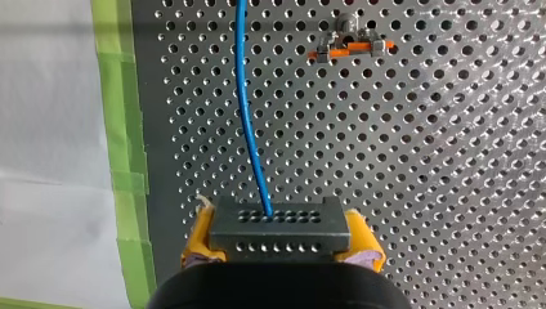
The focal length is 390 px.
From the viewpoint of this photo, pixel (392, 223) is 40 cm away.
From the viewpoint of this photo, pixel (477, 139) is 36 cm away.
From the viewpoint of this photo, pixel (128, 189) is 44 cm away.
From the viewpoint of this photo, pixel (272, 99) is 37 cm away.
